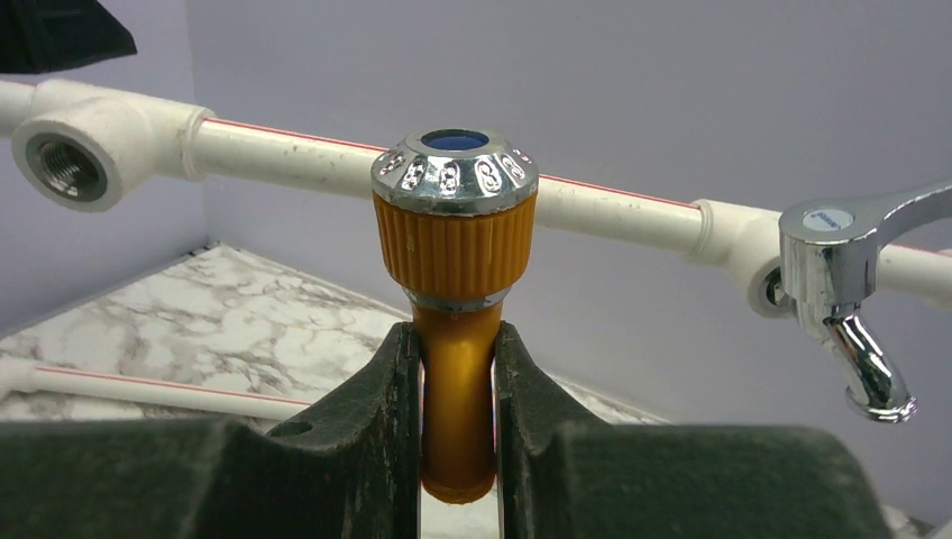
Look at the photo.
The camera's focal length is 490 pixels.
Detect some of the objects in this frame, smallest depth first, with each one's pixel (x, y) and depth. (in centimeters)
- chrome faucet: [830, 249]; 16.4 cm
- white plastic pipe: [57, 129]; 17.4 cm
- white plastic pipe: [143, 135]; 19.7 cm
- white plastic pipe: [24, 375]; 52.6 cm

